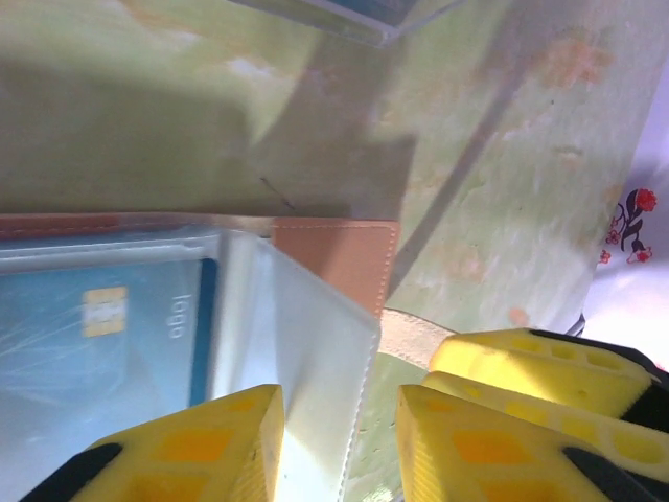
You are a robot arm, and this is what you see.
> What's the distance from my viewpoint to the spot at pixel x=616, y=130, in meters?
0.416 m.
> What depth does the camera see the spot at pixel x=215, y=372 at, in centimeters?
11.6 cm.
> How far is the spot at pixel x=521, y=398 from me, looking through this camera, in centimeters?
10.9 cm.
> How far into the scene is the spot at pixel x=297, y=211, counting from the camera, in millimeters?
139 mm.
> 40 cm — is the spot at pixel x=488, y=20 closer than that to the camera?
Yes.
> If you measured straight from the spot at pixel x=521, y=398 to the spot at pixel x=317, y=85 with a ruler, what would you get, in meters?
0.109 m.
